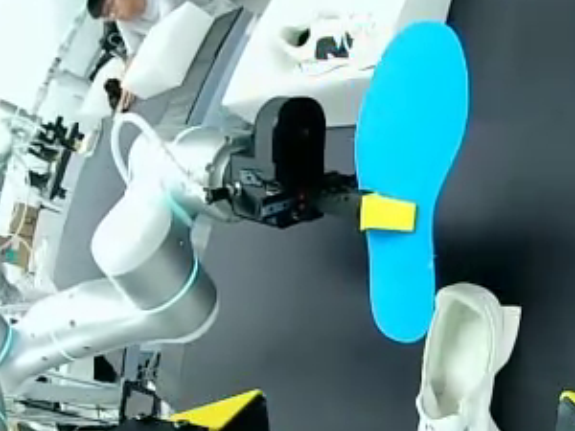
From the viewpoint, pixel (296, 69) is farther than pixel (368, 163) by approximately 55.2 cm.
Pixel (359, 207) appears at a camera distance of 31.4 cm.
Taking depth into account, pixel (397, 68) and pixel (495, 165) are 30.2 cm apart.
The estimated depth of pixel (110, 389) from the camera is 186.7 cm.
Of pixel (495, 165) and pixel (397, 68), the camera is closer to pixel (397, 68).
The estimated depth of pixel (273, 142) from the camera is 33.1 cm.
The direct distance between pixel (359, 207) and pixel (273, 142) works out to 9.0 cm.
